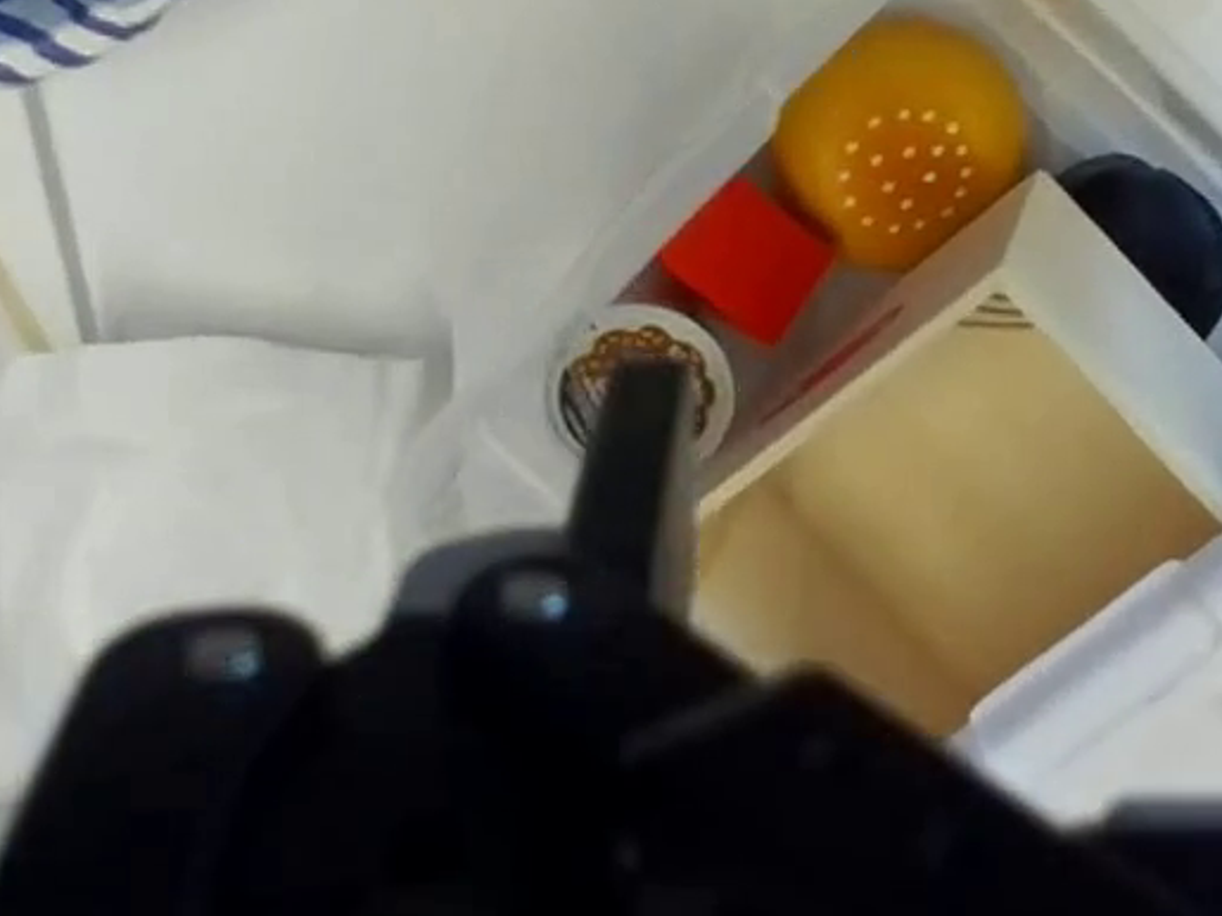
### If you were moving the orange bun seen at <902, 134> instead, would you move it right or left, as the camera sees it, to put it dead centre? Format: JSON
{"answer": "left"}

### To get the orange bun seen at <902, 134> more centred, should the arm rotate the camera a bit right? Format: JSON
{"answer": "yes"}

